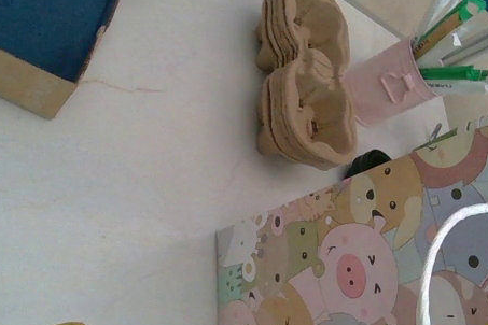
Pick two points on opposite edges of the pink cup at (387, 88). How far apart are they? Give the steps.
True span ≈ 8.3 cm
Edges: (372, 57), (399, 112)
Span in pixels = √((399 - 372)² + (112 - 57)²) = 61 px
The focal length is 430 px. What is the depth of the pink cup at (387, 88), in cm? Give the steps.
Depth = focal length × true span / span in pixels = 430 × 8.3 / 61 = 58.5 cm
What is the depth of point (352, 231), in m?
0.267
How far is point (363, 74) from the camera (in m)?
0.582
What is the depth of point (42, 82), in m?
0.275
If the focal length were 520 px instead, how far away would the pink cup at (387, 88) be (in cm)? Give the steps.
Depth = focal length × true span / span in pixels = 520 × 8.3 / 61 = 70.8 cm
